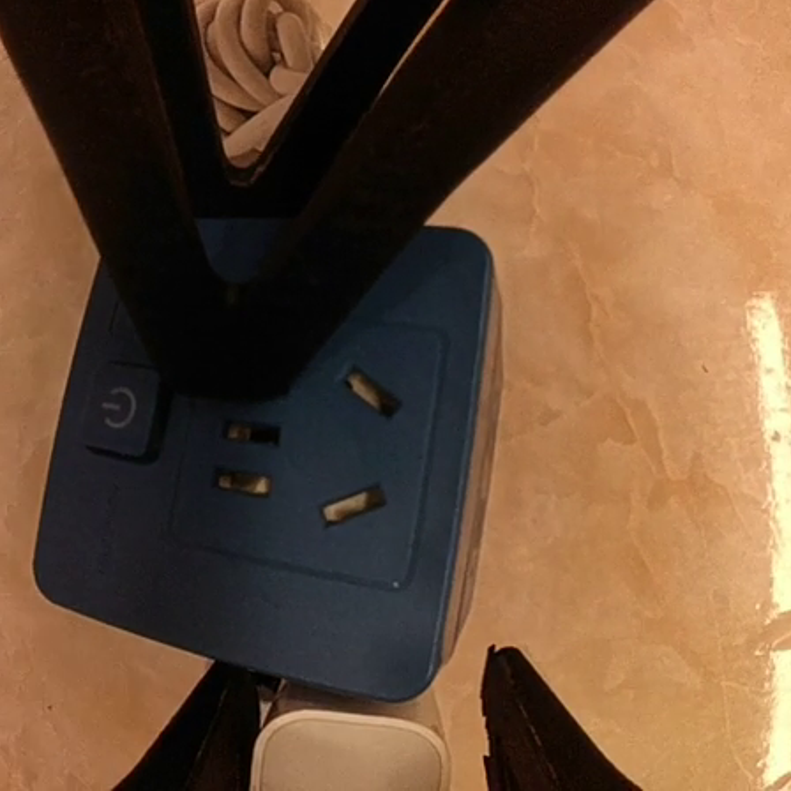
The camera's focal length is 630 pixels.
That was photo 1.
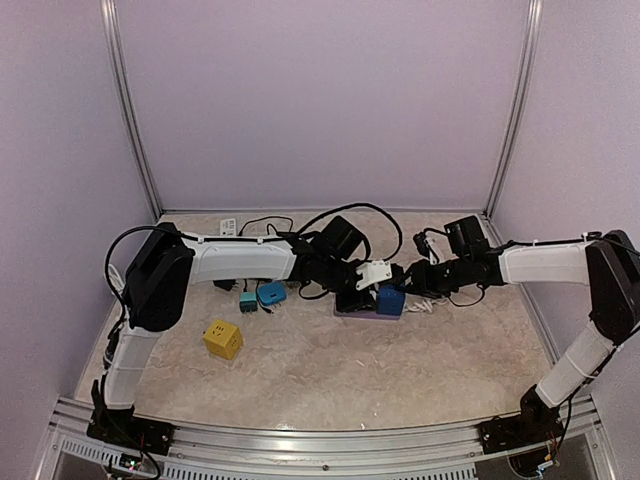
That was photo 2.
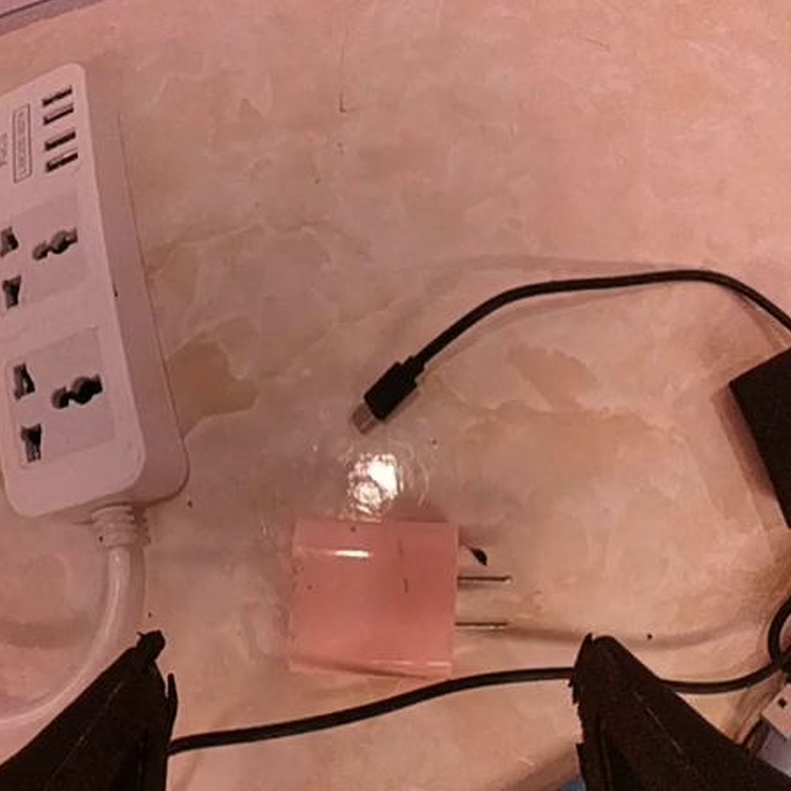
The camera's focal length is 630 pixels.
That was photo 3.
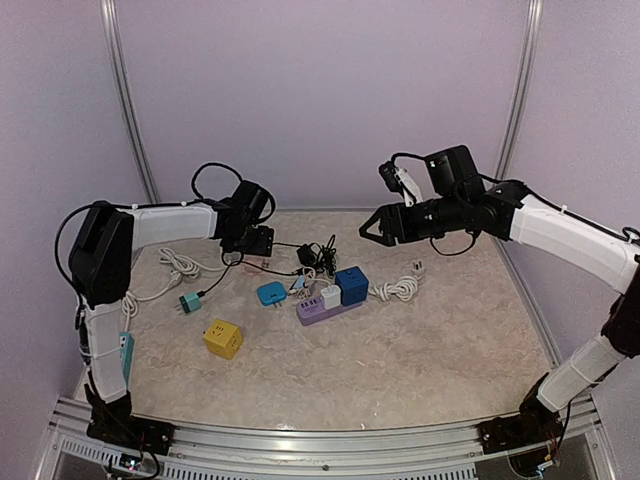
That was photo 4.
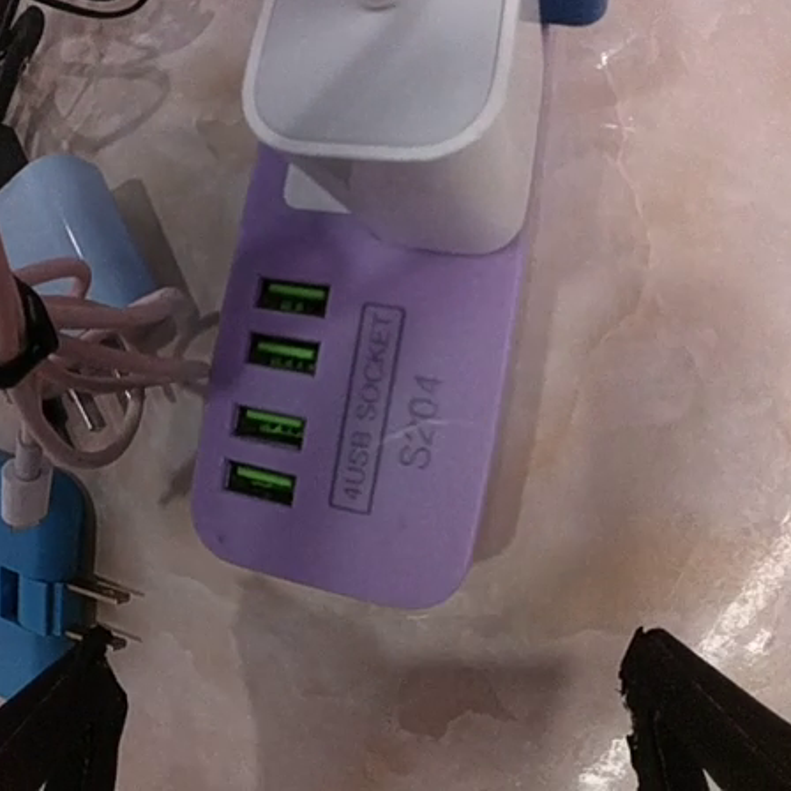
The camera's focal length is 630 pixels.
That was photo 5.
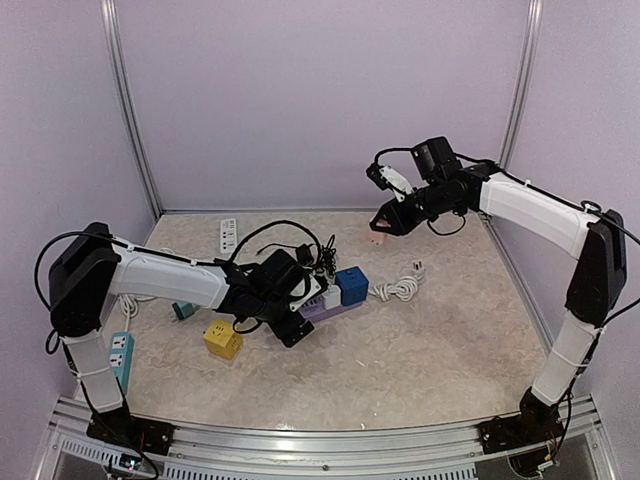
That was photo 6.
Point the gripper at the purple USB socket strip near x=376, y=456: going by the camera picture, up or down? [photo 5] up
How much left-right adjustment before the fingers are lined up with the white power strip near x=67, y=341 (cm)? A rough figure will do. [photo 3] 9 to the left
